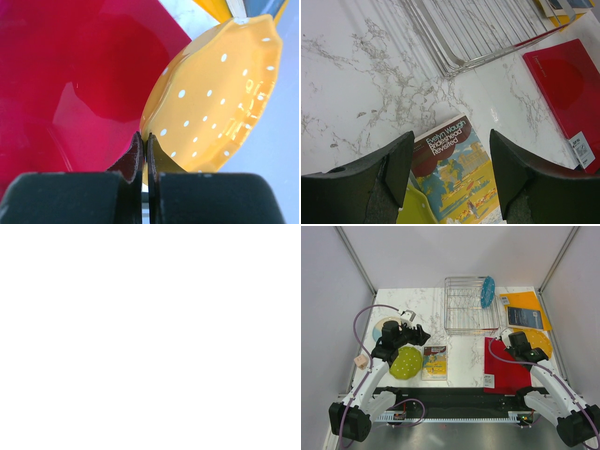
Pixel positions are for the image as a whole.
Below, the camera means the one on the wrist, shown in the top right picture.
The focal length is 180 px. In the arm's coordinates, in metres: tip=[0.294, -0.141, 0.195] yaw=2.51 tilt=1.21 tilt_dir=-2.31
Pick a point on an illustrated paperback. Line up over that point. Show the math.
Illustrated paperback: pixel (455, 186)
Where the gripper would land: (425, 154)
Error right in the image ≈ 0.050 m
Error up in the image ≈ -0.051 m
Image right, in the arm's axes = (cos(yaw), sin(yaw)) = (cos(2.51), sin(2.51)) = (-0.807, 0.590)
Image up, in the arm's axes = (-sin(yaw), cos(yaw)) = (-0.590, -0.807)
Move = error right · image right + error up · image up = 0.050 · (-0.807, 0.590) + (-0.051) · (-0.590, -0.807) = (-0.010, 0.071) m
New position = tip + move = (0.294, -0.141) + (-0.010, 0.071) = (0.284, -0.070) m
Distance to move = √((-0.010)² + 0.071²) = 0.072 m
Lined up already (within 0.02 m)? 0.072 ≥ 0.02, so no
